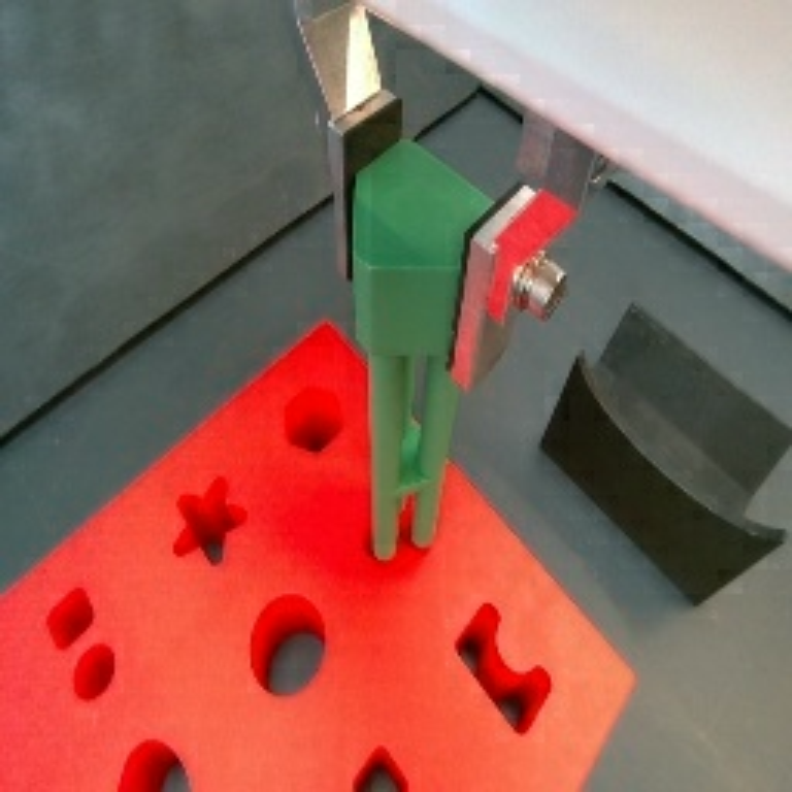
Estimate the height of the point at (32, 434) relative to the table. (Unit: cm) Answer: 0.0 cm.
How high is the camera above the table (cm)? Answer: 28.4 cm.
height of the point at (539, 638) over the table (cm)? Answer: 4.9 cm.
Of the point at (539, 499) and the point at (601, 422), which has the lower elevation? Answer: The point at (539, 499).
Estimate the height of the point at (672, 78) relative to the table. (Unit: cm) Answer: 25.3 cm.
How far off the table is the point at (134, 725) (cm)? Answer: 5.0 cm.
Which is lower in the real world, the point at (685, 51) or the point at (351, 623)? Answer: The point at (351, 623).
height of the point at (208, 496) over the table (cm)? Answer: 4.5 cm.
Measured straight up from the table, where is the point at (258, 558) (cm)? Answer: 5.0 cm.
